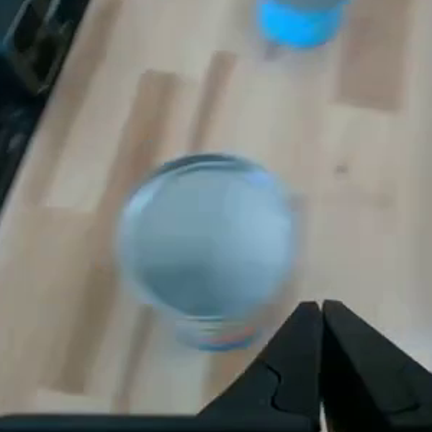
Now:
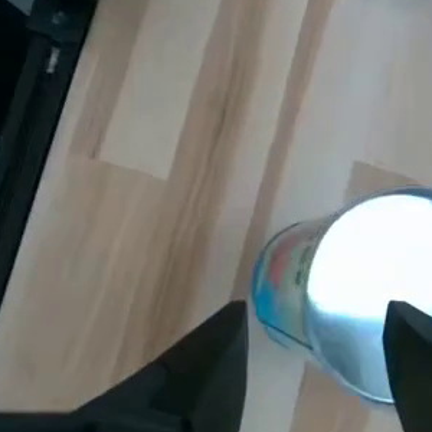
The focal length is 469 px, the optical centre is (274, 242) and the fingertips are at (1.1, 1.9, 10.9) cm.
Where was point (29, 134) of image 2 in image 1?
out of view
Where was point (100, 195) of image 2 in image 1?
[40, 231]
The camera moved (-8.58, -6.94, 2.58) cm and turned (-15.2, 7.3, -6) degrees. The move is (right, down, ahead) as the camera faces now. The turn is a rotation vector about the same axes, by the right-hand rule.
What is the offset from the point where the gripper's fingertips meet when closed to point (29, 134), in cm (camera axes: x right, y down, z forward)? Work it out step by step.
Match in image 1: out of view, so can't triangulate
Estimated depth ≈ 20.8 cm
Right of the camera = (x − centre x) × depth / focal length = (29 − 274) × 20.8 / 469 = -10.9 cm
Down from the camera = (y − centre y) × depth / focal length = (134 − 242) × 20.8 / 469 = -4.8 cm
Offset = (right, down, depth) − fingertips = (-10.9, -4.8, 20.8) − (1.1, 1.9, 10.9) = (-12.0, -6.7, 9.9) cm
Between the fingers? no
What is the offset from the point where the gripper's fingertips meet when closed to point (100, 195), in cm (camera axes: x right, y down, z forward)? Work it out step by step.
Match in image 1: (40, 231)
Lens distortion: small
Corrected for the turn = (40, 231) rotated by (15.2, -7.3, 6) degrees = (-46, 65)
Shift in x = -46 − 100 = -146 px
Pixels from centre = -46 − 274 = -320 px
Depth = (focal length × move right − pixels from centre × move ahead) / shift = (469 × (-8.58) − (-320) × 2.58) / (-146) = (-4024.02 − (-825.6)) / (-146) = -3198.42 / (-146) = 21.9 cm
Right of the camera = (x − centre x) × depth / focal length = (100 − 274) × 21.9 / 469 = -8.1 cm
Down from the camera = (y − centre y) × depth / focal length = (195 − 242) × 21.9 / 469 = -2.2 cm
Offset = (right, down, depth) − fingertips = (-8.1, -2.2, 21.9) − (1.1, 1.9, 10.9) = (-9.2, -4.1, 11.0) cm
Between the fingers? no
